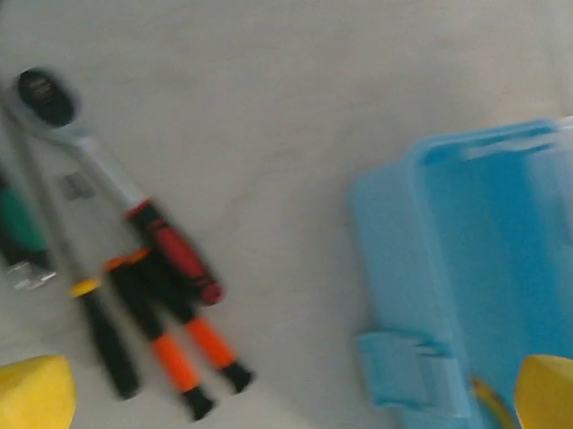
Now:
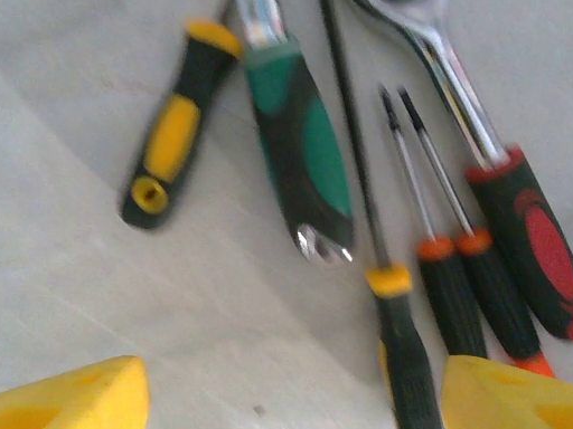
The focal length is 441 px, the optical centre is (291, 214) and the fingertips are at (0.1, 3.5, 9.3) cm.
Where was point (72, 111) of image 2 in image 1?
out of view
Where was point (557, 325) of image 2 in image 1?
[196, 296]
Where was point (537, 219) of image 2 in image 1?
[167, 235]
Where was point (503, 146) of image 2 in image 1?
[142, 198]
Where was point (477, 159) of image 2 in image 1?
[125, 207]
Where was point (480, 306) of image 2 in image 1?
[153, 294]
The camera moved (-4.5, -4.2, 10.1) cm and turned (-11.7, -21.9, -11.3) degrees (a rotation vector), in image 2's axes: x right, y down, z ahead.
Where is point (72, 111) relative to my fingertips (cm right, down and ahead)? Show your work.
In image 1: out of view, so can't triangulate
Depth by eye ≈ 12.9 cm
Right of the camera = (x - centre x) × depth / focal length = (72 - 291) × 12.9 / 441 = -6.4 cm
Down from the camera = (y - centre y) × depth / focal length = (111 - 214) × 12.9 / 441 = -3.0 cm
Offset = (right, down, depth) - fingertips = (-6.4, -3.0, 12.9) - (0.1, 3.5, 9.3) = (-6.5, -6.5, 3.6) cm
Between the fingers? no
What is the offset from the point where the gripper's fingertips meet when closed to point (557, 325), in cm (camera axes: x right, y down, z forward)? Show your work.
In image 1: (196, 296)
Lens distortion: small
Corrected for the turn = (196, 296) rotated by (11.7, 21.9, 11.3) degrees = (361, 201)
Parallax in x = 361 - 557 = -196 px
Pixels from centre = 361 - 291 = 70 px
Depth = (focal length × move right - pixels from centre × move ahead) / parallax = (441 × (-4.5) - 70 × 10.1) / (-196) = (-1984.5 - 707) / (-196) = -2691.5 / (-196) = 13.7 cm
Right of the camera = (x - centre x) × depth / focal length = (557 - 291) × 13.7 / 441 = 8.3 cm
Down from the camera = (y - centre y) × depth / focal length = (325 - 214) × 13.7 / 441 = 3.4 cm
Offset = (right, down, depth) - fingertips = (8.3, 3.4, 13.7) - (0.1, 3.5, 9.3) = (8.2, -0.1, 4.4) cm
Between the fingers? no
